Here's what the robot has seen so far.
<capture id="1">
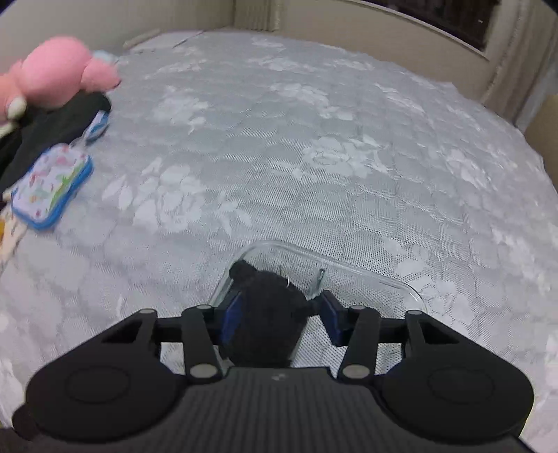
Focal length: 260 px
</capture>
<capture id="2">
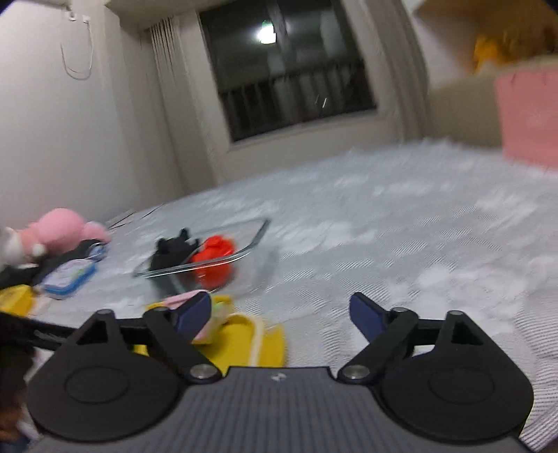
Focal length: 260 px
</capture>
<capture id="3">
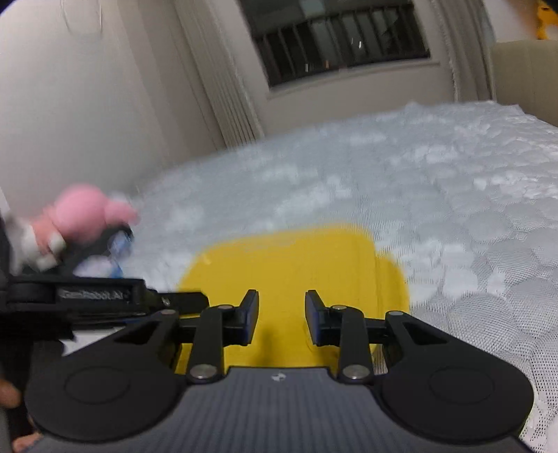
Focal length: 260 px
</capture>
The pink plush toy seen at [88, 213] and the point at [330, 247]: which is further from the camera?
The pink plush toy seen at [88, 213], I'd say.

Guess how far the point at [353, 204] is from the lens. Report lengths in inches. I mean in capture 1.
13.8 inches or so.

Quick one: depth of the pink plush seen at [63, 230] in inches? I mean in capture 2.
I'd estimate 28.8 inches.

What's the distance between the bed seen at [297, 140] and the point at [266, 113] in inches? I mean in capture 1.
Around 4.0 inches.

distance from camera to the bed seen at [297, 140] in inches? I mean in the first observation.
The camera is 16.6 inches from the bed seen at [297, 140].

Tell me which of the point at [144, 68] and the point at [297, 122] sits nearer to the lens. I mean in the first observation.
The nearer one is the point at [297, 122].

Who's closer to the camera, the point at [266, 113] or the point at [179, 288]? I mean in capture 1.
The point at [179, 288] is in front.

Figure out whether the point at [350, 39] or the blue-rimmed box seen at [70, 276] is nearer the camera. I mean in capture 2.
The blue-rimmed box seen at [70, 276].

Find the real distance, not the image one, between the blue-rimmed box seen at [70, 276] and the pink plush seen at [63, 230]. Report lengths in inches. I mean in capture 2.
About 16.9 inches, straight-line.

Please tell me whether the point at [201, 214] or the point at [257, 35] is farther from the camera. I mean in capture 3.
The point at [257, 35] is further away.

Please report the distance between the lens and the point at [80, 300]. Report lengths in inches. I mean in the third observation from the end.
About 9.1 inches.

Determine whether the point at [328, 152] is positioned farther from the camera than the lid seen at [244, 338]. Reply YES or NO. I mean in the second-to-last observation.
YES

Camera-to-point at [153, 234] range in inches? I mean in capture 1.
11.4 inches from the camera.

